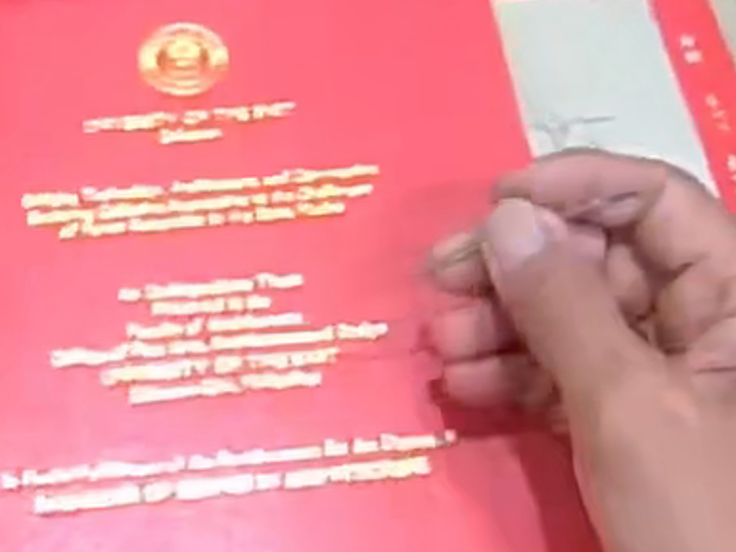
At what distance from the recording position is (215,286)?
1.231 ft

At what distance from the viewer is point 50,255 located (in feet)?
1.229

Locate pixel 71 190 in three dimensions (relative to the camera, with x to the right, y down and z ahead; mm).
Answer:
(-94, -27, 386)

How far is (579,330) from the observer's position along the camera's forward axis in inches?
12.06

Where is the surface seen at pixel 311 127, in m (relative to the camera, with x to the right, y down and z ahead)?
(-0.018, -0.049, 0.405)

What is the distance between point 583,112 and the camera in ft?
1.389

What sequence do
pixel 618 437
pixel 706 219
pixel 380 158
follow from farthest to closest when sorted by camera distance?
pixel 380 158 > pixel 706 219 > pixel 618 437

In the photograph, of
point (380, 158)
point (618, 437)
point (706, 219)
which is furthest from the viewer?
point (380, 158)

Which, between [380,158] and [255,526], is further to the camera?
[380,158]

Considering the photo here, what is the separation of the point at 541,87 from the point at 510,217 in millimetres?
106

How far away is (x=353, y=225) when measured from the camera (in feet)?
1.280

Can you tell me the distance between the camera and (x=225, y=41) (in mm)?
416

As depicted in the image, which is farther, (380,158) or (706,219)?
(380,158)

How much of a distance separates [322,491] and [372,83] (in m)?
0.140

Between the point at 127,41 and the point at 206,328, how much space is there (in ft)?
0.369

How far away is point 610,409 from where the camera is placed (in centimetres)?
29.6

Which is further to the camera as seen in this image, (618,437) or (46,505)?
(46,505)

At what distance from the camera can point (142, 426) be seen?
13.85 inches

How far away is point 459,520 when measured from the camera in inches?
13.84

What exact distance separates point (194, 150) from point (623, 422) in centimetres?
17.0

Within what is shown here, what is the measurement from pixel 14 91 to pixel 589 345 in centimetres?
21.2

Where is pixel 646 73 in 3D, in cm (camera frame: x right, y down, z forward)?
(9.4, -6.9, 43.1)

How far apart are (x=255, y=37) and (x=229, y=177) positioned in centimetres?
5.6
